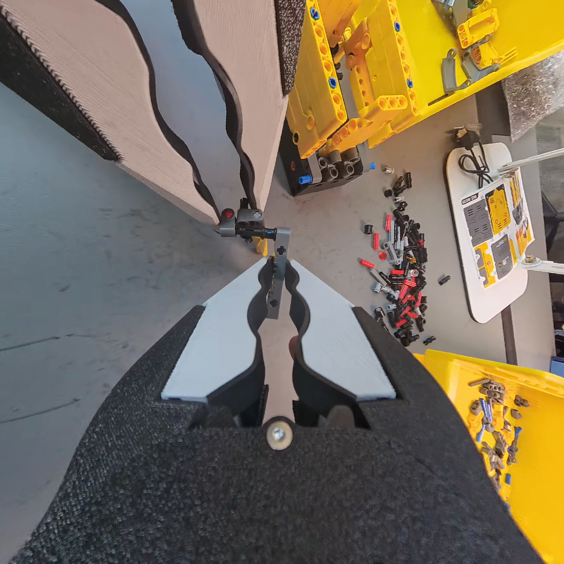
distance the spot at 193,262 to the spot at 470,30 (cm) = 41.2
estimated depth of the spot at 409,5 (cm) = 25.1
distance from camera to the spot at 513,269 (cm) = 33.6
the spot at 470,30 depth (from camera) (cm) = 27.6
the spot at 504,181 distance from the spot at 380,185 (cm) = 21.8
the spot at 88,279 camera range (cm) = 13.6
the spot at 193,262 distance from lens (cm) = 16.1
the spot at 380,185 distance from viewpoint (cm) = 23.8
